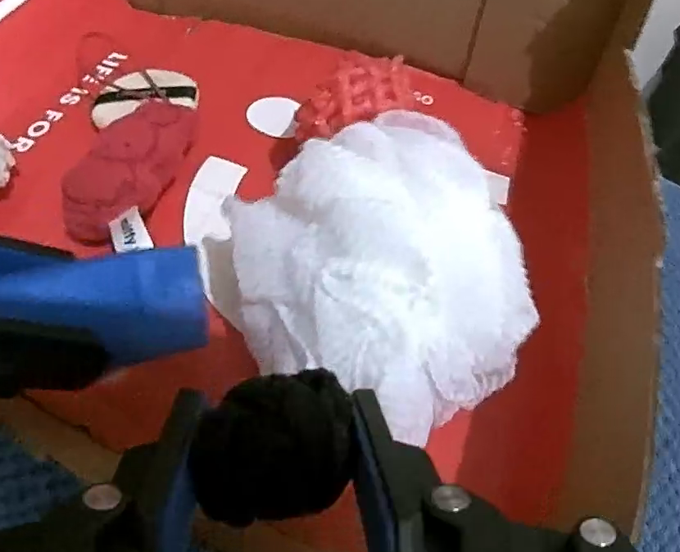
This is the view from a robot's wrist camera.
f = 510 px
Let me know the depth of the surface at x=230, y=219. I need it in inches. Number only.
5.9

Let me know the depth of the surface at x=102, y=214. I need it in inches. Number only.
6.6

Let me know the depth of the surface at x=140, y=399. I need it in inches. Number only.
6.1

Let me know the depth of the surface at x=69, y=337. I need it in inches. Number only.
4.2

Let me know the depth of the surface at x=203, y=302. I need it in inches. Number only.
5.3

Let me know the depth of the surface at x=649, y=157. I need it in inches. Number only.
5.7

